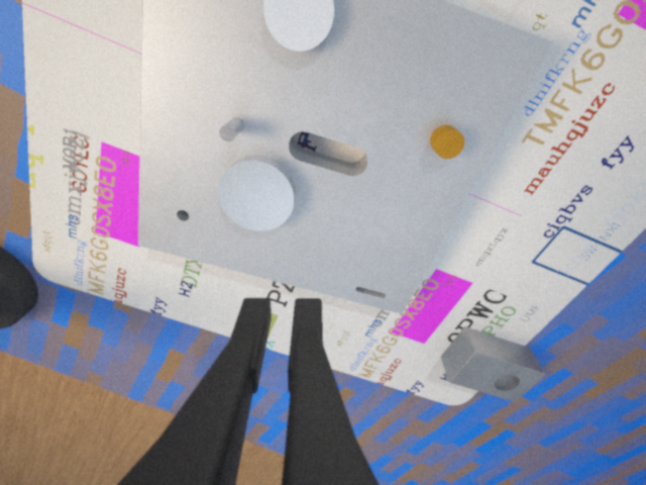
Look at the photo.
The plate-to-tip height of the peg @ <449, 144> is 1.2 cm.
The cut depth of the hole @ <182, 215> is 0.9 cm.
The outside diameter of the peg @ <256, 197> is 4.7 cm.
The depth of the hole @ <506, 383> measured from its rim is 0.5 cm.
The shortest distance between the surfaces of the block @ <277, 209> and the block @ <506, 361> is 7.3 cm.
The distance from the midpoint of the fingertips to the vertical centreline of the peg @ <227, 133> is 5.2 cm.
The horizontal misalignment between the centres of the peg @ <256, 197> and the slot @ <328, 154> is 5.0 cm.
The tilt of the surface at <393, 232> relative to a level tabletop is 0 degrees.
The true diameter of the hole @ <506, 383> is 2.1 cm.
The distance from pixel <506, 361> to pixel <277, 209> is 22.9 cm.
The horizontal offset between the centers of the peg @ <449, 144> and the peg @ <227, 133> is 12.1 cm.
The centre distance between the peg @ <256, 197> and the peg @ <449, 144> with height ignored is 11.6 cm.
